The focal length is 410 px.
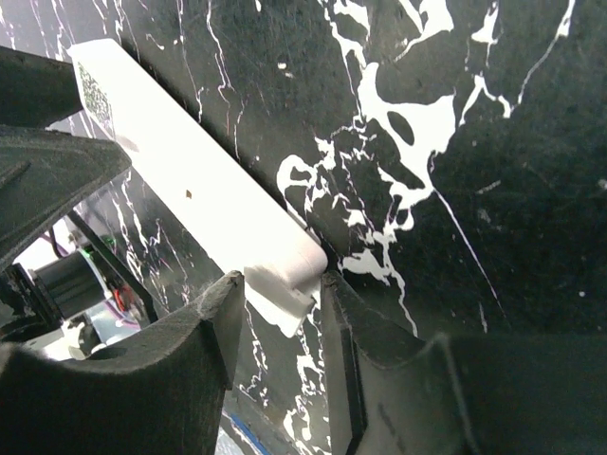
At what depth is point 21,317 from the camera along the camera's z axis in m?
0.366

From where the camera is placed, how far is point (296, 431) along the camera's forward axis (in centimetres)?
25.3

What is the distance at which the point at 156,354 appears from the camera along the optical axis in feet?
0.233

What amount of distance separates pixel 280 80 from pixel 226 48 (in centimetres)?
2.7

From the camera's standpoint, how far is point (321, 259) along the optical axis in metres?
0.144

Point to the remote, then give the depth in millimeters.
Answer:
[193, 179], 156 millimeters

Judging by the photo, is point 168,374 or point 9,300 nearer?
point 168,374

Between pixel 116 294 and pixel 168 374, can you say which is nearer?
pixel 168 374

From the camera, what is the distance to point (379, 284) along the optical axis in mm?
134

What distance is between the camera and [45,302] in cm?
39.8

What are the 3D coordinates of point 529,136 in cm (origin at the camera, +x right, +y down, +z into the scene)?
(4.5, -1.8, 8.1)

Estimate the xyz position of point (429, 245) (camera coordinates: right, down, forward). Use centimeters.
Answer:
(3.4, 0.5, 11.2)

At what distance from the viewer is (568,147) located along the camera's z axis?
3.04 inches

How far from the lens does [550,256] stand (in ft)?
0.292

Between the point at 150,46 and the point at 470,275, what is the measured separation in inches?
6.04

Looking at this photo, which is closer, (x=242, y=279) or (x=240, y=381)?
(x=242, y=279)

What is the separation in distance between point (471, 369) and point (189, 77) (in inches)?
6.19

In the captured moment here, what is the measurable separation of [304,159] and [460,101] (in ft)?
0.184
